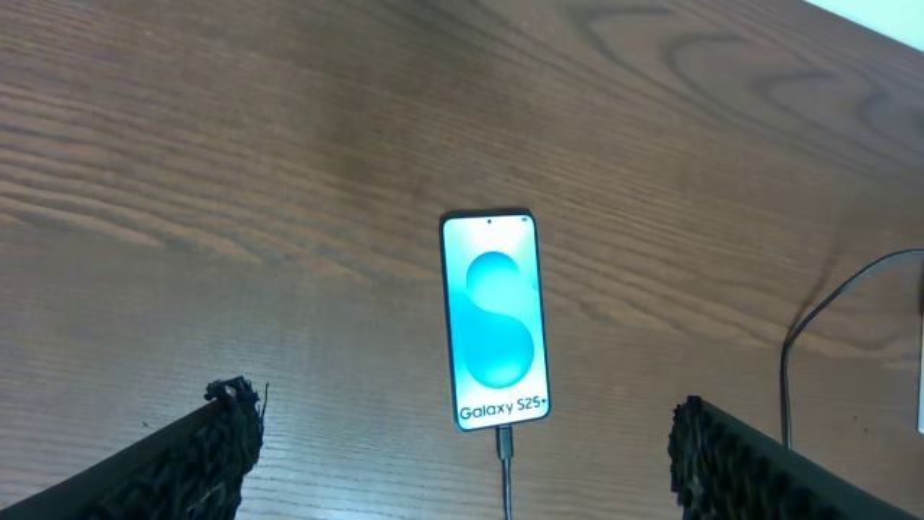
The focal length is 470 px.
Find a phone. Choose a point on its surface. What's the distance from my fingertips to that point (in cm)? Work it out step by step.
Where the fingertips would meet: at (461, 426), depth: about 9.5 cm
Phone: at (488, 237), depth: about 35.5 cm
Forward = object depth - fingertip depth = 35.5 - 9.5 = 26.0 cm
Right of the fingertips: about 1.8 cm
Down from the fingertips: about -5.1 cm
Straight-line distance = sqrt(forward^2 + right^2 + down^2) = sqrt(26.0^2 + 1.8^2 + (-5.1)^2) = 26.6 cm
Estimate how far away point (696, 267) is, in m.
0.417
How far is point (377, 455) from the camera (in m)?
0.332
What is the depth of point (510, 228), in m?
0.360
